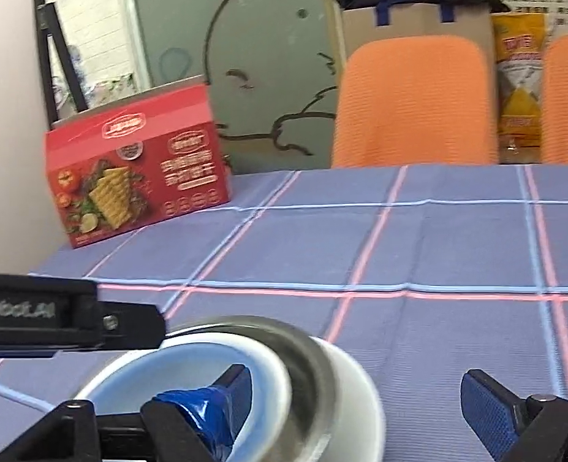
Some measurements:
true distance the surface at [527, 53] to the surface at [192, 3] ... 120.5 cm
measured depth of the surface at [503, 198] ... 44.6 cm
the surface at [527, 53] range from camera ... 111.0 cm
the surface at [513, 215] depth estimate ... 40.6 cm
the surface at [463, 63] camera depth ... 86.9 cm
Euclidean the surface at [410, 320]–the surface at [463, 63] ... 75.8 cm
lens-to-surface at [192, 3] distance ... 158.6 cm
